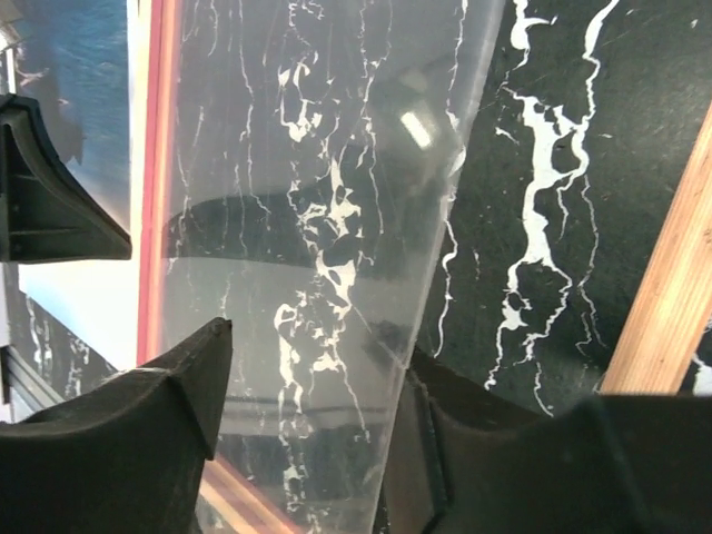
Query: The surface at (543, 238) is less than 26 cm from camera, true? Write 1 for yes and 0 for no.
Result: 1
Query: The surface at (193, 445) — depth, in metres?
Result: Somewhere near 0.099 m.
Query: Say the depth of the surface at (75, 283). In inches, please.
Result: 18.4 in from the camera.
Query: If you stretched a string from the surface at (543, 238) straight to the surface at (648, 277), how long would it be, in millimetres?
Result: That's roughly 37 mm.
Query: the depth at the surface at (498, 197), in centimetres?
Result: 19.6 cm, roughly.
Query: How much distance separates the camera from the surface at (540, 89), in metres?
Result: Approximately 0.181 m.
